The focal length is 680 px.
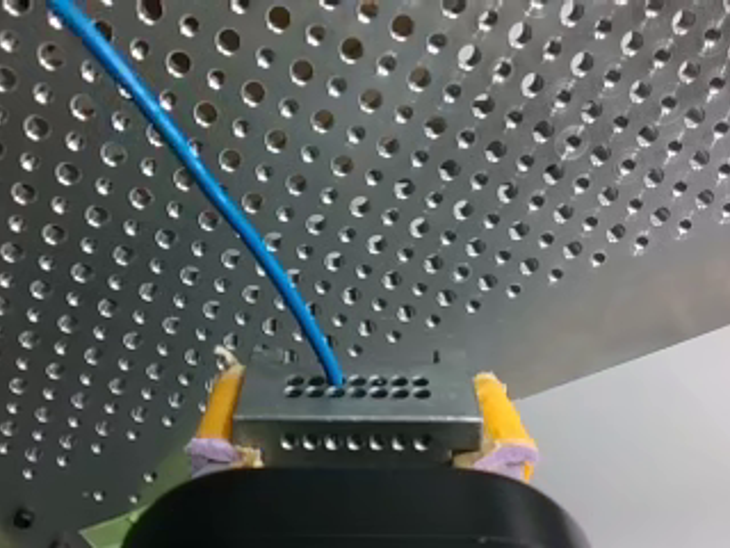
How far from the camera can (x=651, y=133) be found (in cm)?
29.3

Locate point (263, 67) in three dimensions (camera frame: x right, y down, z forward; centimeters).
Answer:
(-3.8, -7.7, 25.7)

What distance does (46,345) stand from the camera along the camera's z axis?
1.014 feet

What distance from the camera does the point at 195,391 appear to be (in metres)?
0.332

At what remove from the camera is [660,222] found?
1.028 feet

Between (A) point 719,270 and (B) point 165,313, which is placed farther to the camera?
(A) point 719,270

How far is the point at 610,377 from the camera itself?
0.360 m

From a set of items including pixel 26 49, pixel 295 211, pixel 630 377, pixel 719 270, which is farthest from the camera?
pixel 630 377

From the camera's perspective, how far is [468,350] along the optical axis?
34.0 centimetres

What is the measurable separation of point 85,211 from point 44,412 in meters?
0.116

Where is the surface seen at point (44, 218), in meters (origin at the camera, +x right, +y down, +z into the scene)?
(-0.130, -0.023, 0.277)

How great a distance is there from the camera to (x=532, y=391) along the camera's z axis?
35.8 cm

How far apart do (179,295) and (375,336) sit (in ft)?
0.306

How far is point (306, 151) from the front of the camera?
0.918 ft

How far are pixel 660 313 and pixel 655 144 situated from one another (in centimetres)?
9.1

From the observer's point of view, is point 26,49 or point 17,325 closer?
point 26,49

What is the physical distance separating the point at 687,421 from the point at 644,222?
13.8cm
